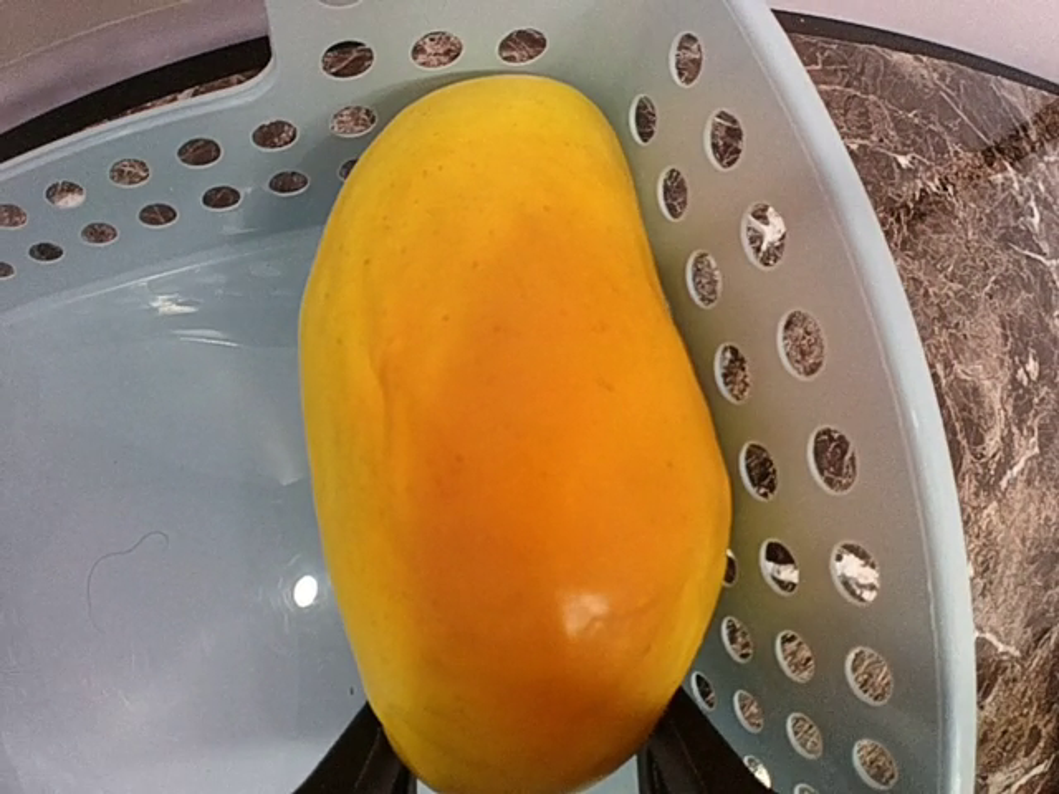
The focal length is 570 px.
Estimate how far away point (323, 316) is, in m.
0.072
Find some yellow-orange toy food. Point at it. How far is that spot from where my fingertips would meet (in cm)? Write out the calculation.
Where the fingertips would meet: pixel (529, 699), depth ≈ 9.2 cm
Yellow-orange toy food: pixel (512, 432), depth ≈ 6.0 cm
Forward = object depth - fingertip depth = 6.0 - 9.2 = -3.2 cm
Right of the fingertips ≈ -0.3 cm
Down from the fingertips ≈ -5.0 cm
Straight-line distance = √(forward² + right² + down²) = √((-3.2)² + (-0.3)² + (-5.0)²) = 5.9 cm
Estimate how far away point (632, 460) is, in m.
0.061
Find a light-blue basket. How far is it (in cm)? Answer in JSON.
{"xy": [861, 546], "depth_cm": 5.9}
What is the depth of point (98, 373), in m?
0.108
